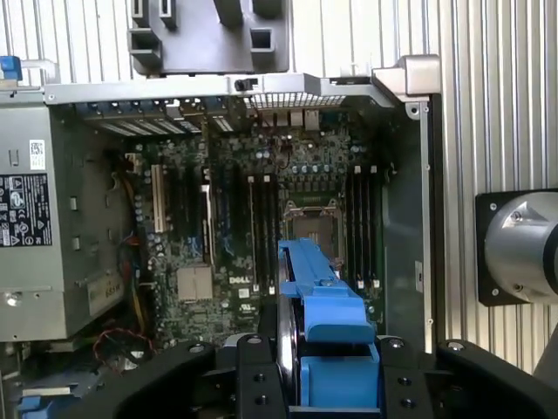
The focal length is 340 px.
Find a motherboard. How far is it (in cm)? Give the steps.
Position in the image: (223, 192)
Opposite edges: (140, 234), (380, 217)
Apparent size = sqrt((380 - 140)^2 + (234 - 217)^2) = 241 px
Physical size: about 31.6 cm
Depth = focal length * physical size / apparent size = 340 * 31.6 / 241 = 44.6 cm
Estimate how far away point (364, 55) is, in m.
0.457
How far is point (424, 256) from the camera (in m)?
0.305
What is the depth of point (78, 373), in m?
0.351
